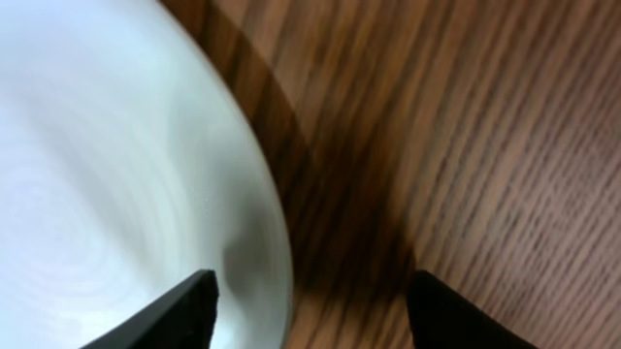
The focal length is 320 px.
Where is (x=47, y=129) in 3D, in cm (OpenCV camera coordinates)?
(-7.6, -1.3, 9.1)

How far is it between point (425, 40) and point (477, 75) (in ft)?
0.05

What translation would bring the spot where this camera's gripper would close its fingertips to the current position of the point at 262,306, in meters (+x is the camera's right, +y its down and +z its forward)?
(-0.014, 0.007, 0.003)

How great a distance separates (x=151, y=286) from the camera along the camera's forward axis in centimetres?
10.3

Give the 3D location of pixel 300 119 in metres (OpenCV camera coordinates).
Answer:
(-0.002, -0.015, 0.086)

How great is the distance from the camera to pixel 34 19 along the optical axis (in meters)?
0.08

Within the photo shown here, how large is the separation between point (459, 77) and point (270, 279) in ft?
0.25

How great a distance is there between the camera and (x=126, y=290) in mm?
106

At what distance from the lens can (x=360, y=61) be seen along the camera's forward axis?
0.08 metres

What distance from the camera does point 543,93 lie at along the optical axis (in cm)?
7.5

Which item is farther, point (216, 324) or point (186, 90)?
point (216, 324)

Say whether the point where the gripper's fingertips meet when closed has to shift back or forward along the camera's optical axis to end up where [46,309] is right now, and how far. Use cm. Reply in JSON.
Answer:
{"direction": "forward", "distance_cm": 2.0}

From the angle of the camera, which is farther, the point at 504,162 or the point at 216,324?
the point at 216,324

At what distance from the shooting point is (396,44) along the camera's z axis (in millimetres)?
76

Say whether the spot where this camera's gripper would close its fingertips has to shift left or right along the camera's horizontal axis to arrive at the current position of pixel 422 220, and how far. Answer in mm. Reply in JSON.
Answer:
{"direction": "right", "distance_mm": 33}

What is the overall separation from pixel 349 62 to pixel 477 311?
0.06 m

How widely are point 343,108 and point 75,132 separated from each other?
0.253 feet

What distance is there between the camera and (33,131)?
9.2 cm

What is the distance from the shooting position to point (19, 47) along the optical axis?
85 mm

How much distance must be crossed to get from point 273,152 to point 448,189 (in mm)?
50

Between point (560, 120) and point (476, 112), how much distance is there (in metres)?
0.02

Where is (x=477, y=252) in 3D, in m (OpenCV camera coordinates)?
(0.049, 0.023, 0.090)

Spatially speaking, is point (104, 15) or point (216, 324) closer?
point (104, 15)

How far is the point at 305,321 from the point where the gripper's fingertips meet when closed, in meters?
0.02

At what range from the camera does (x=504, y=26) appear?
7.2 cm
